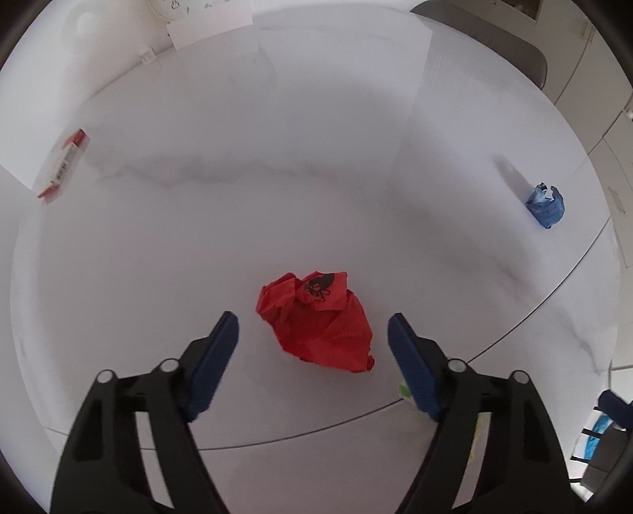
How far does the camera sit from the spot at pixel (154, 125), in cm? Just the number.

23.5

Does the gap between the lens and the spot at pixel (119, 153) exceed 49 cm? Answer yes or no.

No

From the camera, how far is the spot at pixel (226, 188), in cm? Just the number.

18.9

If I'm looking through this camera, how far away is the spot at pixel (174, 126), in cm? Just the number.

22.7

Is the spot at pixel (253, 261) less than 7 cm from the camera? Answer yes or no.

No

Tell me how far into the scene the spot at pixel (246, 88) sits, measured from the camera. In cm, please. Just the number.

24.0

